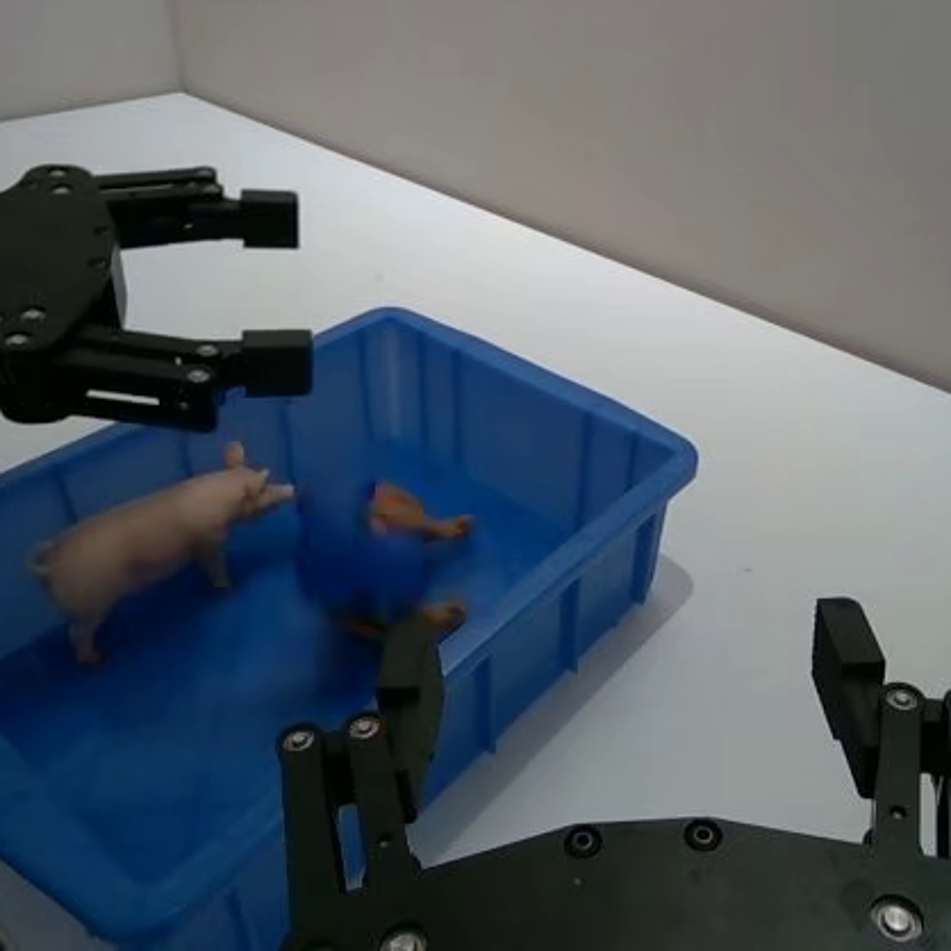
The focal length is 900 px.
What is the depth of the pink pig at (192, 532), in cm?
32.7
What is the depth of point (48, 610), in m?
0.332
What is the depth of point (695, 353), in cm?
56.1
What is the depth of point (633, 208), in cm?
64.8
